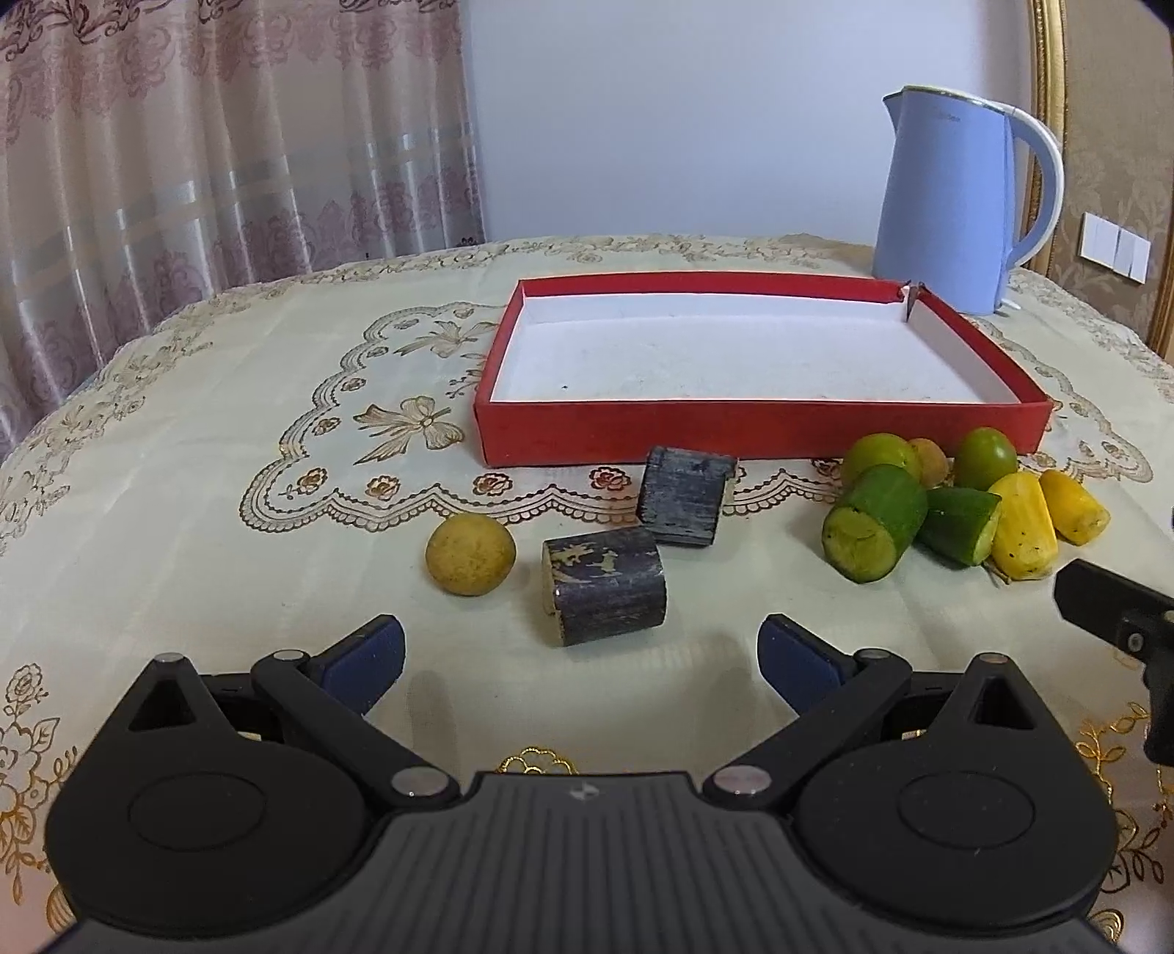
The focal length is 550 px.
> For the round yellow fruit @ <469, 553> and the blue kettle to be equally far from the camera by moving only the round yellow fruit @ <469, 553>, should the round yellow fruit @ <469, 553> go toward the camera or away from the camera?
away from the camera
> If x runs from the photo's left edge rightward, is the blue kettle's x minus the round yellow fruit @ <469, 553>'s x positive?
yes
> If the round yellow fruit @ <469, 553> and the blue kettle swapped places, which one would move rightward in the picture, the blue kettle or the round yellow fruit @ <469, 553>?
the round yellow fruit
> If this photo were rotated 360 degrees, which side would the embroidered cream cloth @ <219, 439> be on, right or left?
left
